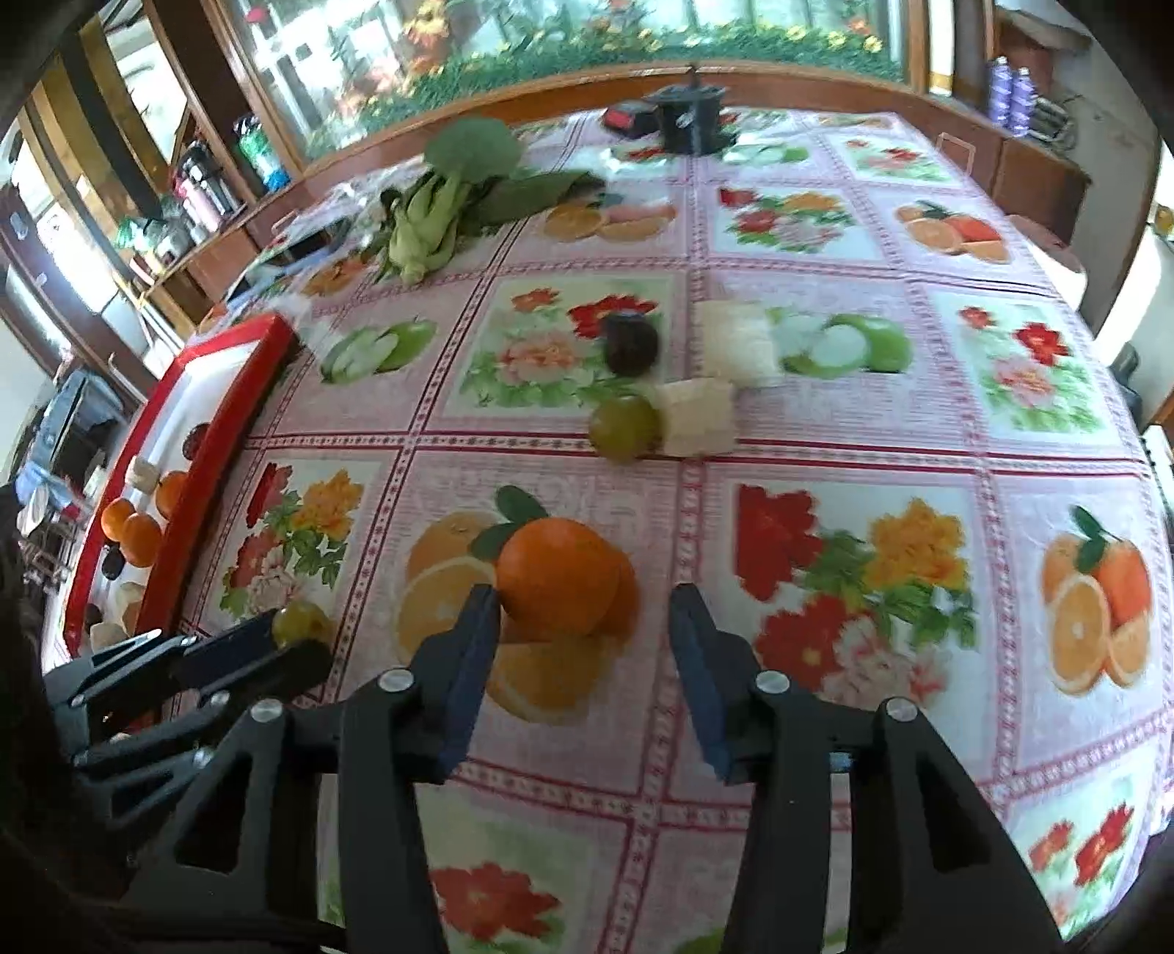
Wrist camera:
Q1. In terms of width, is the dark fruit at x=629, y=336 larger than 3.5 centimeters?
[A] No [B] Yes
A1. [A]

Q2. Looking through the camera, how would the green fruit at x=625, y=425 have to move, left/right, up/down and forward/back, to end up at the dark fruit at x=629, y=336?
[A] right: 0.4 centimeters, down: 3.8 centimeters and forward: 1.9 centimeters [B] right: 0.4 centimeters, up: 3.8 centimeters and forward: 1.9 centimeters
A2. [B]

